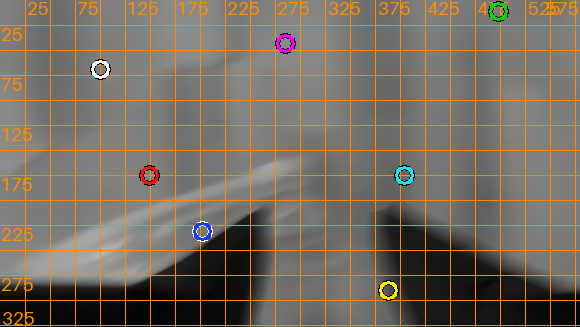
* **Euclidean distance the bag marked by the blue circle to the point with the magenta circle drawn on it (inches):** 4.7
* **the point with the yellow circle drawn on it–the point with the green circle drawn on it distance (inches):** 7.0
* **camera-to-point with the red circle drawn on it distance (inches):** 7.0
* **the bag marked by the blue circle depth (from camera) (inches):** 7.0
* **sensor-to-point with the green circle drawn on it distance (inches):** 7.2
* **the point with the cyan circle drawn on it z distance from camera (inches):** 7.1
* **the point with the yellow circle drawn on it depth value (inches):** 7.1
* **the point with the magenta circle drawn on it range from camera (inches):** 7.1
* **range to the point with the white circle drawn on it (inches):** 7.0
